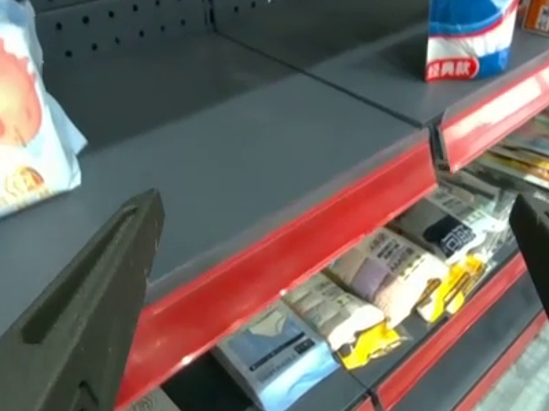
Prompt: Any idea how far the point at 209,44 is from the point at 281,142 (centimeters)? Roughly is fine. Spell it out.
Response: twenty-two centimetres

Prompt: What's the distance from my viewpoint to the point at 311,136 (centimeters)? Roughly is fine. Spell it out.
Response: thirty-four centimetres

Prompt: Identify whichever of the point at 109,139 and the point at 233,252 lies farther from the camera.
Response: the point at 109,139

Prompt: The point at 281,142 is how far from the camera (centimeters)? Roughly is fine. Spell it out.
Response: thirty-four centimetres

